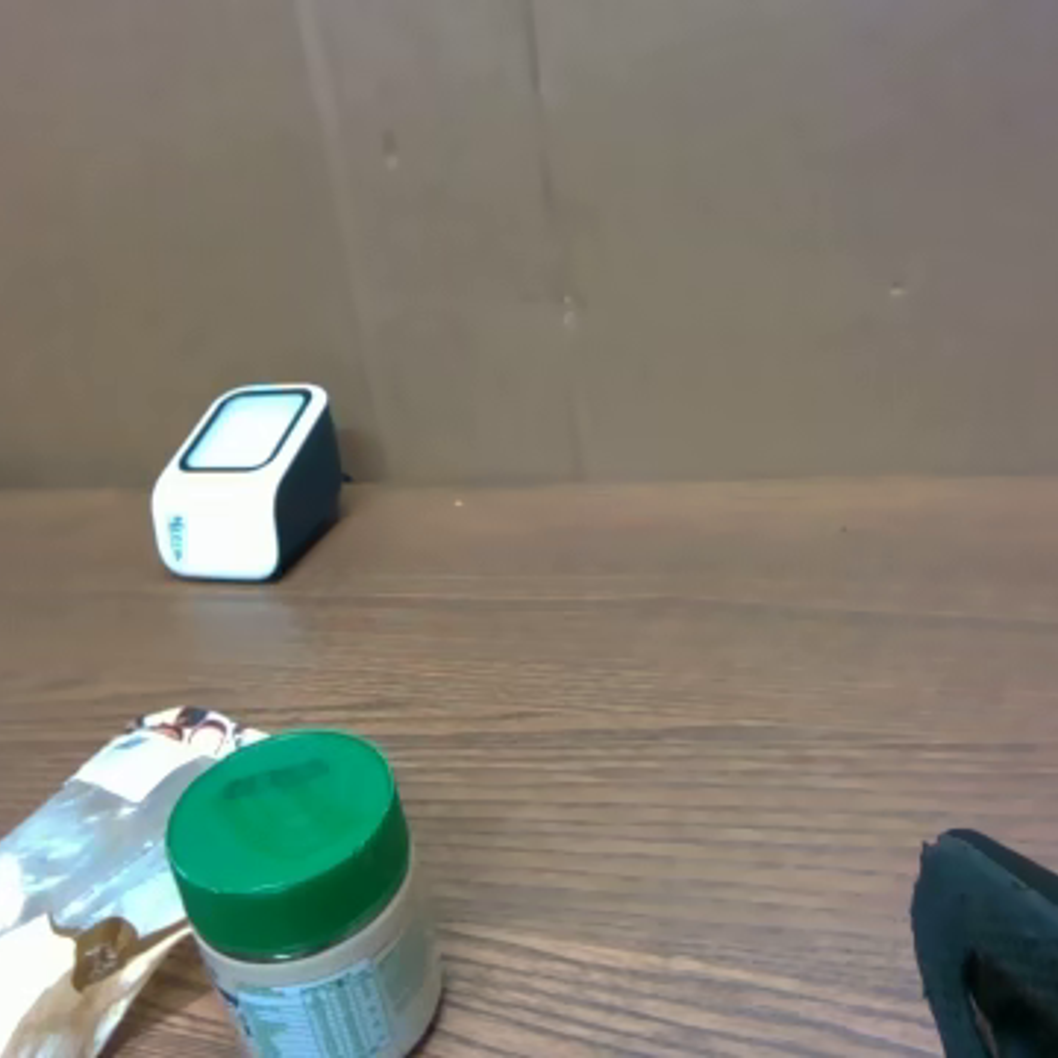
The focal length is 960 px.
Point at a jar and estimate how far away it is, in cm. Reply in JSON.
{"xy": [289, 839], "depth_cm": 25.5}
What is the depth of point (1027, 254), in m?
0.508
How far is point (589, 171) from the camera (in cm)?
56.5
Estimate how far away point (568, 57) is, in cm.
54.1
